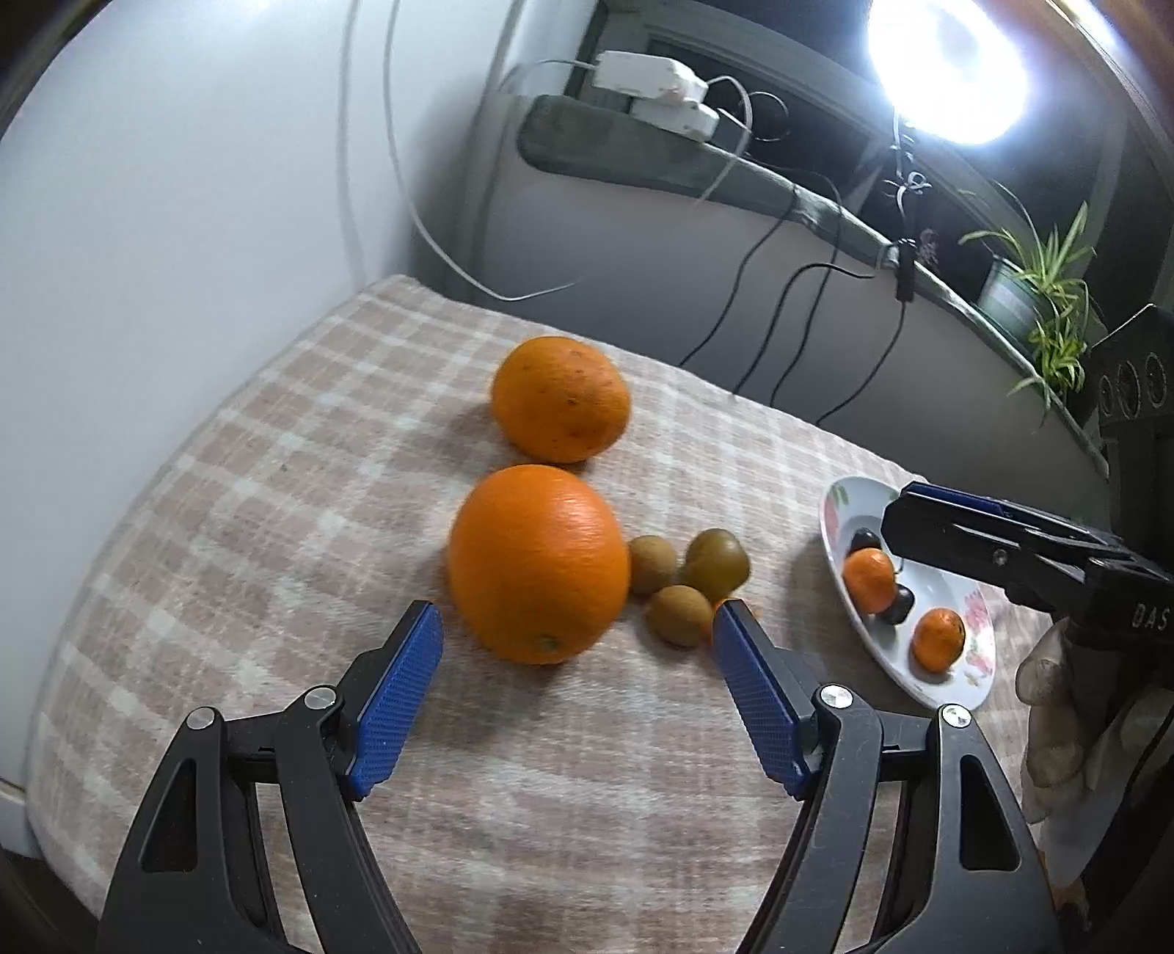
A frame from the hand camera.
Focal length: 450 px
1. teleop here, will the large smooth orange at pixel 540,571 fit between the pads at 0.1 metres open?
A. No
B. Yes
B.
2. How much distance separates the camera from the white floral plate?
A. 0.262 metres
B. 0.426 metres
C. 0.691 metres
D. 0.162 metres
A.
